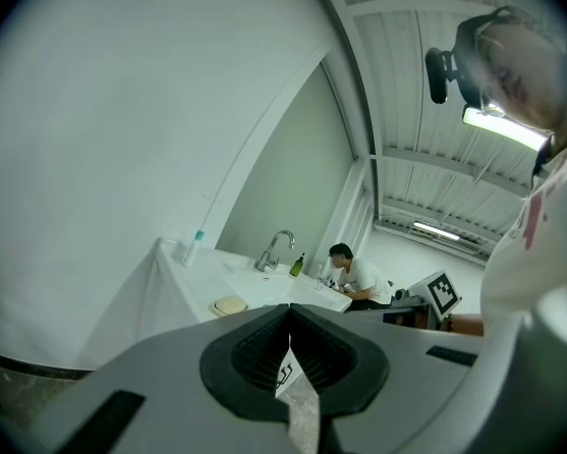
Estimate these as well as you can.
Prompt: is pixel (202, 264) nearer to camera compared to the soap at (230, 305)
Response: Nope

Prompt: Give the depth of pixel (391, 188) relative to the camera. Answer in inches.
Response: 117.0

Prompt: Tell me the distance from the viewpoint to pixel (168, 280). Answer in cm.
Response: 33.9

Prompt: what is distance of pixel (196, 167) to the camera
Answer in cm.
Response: 49.5

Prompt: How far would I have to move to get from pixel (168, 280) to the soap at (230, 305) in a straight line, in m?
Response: 0.179

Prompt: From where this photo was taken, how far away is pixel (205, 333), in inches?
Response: 2.6

